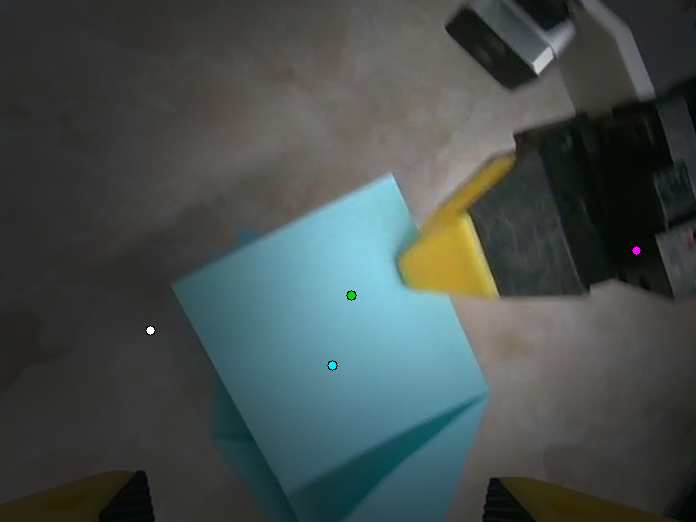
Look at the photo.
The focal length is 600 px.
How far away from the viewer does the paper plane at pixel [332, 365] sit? Approximately 0.241m.
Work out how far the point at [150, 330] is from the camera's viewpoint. Approximately 0.257m.
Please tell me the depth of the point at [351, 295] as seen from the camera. Approximately 0.243m.
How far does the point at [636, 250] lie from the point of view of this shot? Approximately 0.213m.
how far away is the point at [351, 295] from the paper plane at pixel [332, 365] Approximately 0.029m.
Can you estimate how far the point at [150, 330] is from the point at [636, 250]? Approximately 0.196m.
